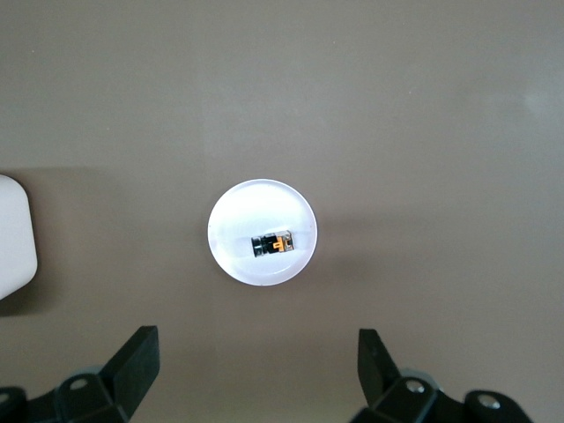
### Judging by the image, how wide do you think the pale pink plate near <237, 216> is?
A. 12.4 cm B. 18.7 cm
B. 18.7 cm

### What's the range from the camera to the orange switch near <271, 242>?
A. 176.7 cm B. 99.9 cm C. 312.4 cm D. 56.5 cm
D. 56.5 cm

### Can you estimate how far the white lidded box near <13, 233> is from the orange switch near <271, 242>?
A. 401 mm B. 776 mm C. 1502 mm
A. 401 mm

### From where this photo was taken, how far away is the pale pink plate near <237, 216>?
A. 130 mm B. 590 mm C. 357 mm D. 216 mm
B. 590 mm

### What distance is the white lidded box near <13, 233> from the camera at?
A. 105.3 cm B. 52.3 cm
B. 52.3 cm

